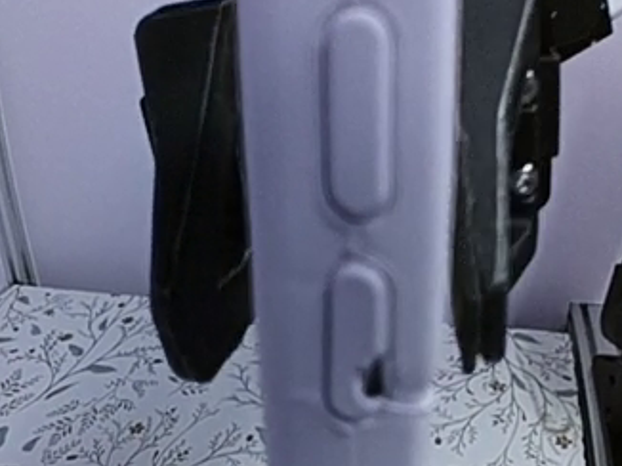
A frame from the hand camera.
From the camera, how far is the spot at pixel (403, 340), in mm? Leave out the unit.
42

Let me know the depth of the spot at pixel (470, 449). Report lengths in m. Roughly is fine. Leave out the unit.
0.49

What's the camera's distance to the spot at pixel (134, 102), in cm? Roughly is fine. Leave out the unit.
74

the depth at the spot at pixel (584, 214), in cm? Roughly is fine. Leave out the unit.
66

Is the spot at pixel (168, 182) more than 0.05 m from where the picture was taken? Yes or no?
yes

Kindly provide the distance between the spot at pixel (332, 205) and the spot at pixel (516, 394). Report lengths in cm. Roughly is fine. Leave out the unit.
57

